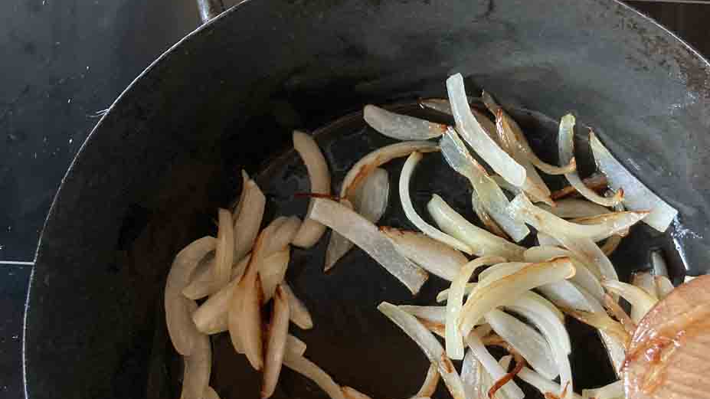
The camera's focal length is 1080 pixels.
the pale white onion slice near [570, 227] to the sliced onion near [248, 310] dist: 0.120 meters
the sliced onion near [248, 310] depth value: 0.393 meters
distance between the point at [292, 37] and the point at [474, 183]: 0.082 meters
